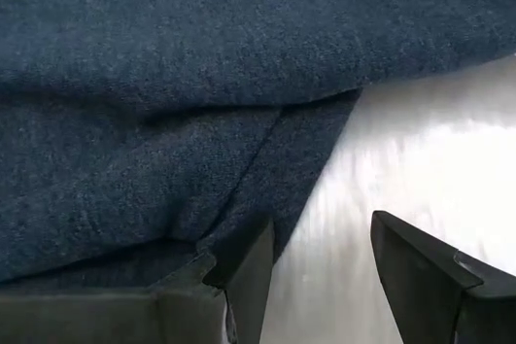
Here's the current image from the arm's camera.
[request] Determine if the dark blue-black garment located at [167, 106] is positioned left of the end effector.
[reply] Yes.
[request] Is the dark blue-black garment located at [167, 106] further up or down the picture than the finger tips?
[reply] The dark blue-black garment located at [167, 106] is further up in the picture.
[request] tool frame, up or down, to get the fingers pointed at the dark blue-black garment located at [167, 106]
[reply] In the end effector's frame, the vertical direction toward the dark blue-black garment located at [167, 106] is up.
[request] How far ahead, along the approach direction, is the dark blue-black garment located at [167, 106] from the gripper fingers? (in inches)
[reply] The approach depth from the fingertips to the dark blue-black garment located at [167, 106] is about 0.8 in.
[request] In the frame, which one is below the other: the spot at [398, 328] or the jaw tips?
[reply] In the frame, the spot at [398, 328] is below the jaw tips.
